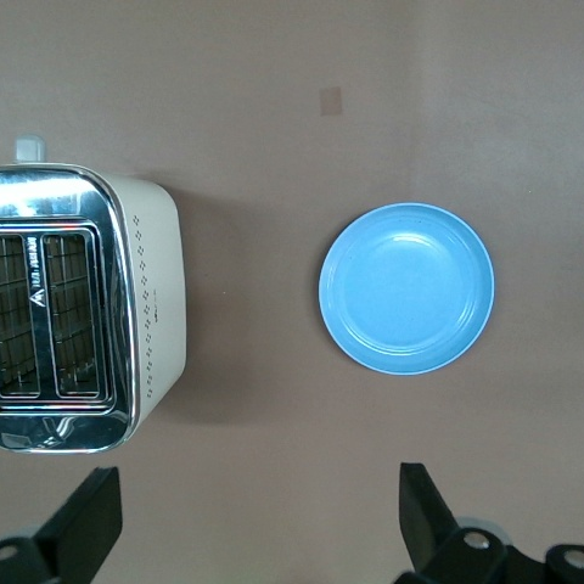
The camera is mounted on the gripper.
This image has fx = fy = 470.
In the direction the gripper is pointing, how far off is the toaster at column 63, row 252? 24.2 cm in the pointing direction.
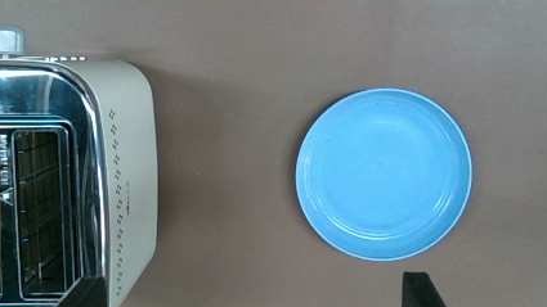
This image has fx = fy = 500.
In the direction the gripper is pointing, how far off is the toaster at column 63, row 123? 22.6 cm in the pointing direction.
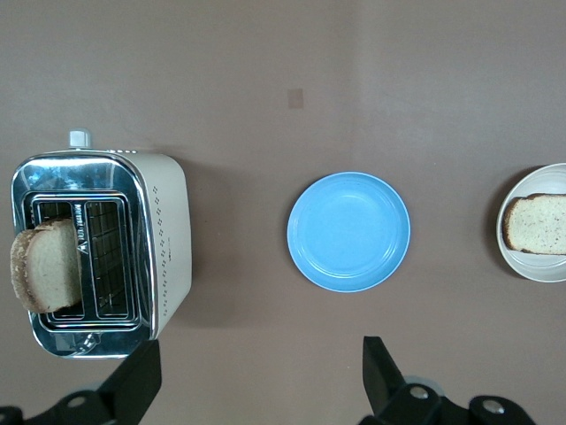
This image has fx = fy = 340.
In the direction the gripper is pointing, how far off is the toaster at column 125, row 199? 21.8 cm in the pointing direction.
